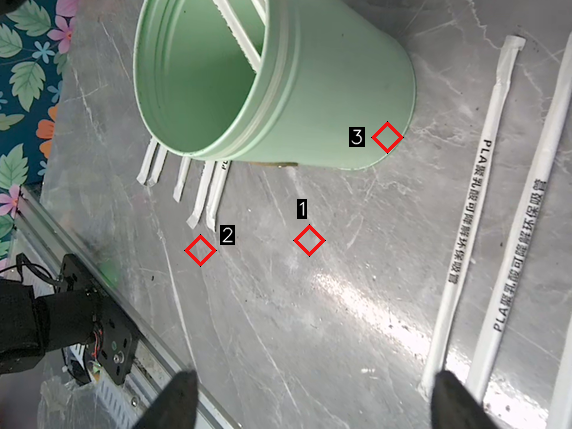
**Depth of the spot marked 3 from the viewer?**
about 26.9 centimeters

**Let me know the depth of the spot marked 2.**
about 42.9 centimeters

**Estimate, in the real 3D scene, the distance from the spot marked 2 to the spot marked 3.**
about 24.0 centimeters

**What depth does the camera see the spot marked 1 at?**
about 34.0 centimeters

